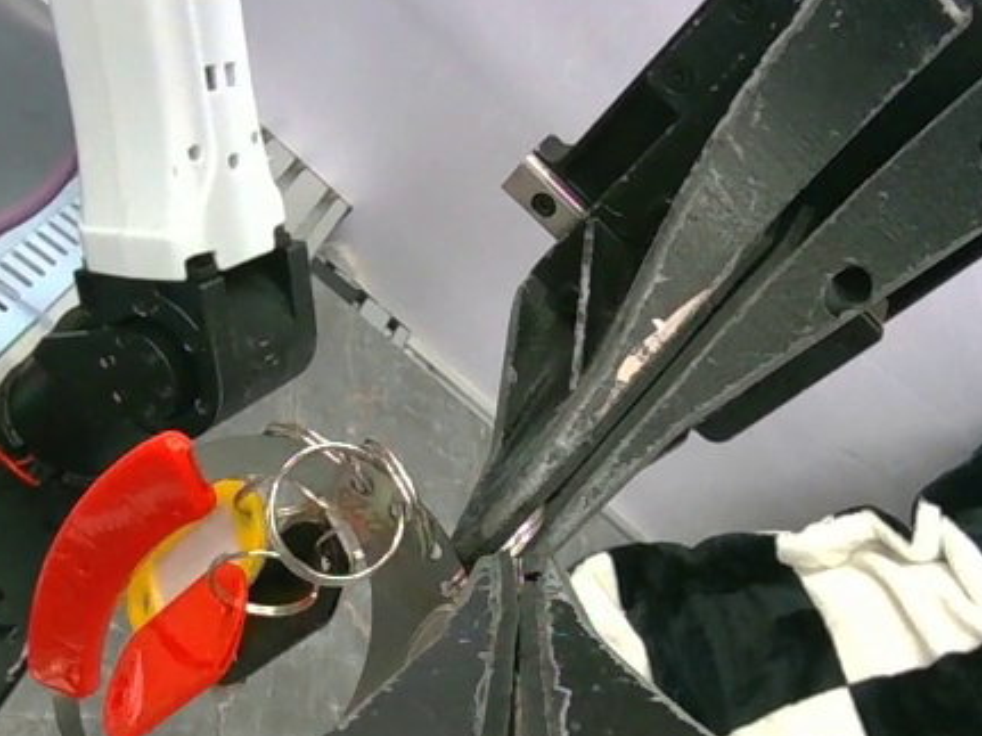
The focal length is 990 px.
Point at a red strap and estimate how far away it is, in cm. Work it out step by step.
Pixel: (183, 652)
Edge pixels: (152, 621), (202, 691)
Apparent size = √((202 - 152)² + (691 - 621)²) = 86 px
Actual size ≈ 1.6 cm
Depth = focal length × actual size / apparent size = 990 × 1.6 / 86 = 18.4 cm
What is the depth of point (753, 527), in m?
0.83
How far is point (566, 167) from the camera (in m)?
0.22
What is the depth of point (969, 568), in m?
0.61
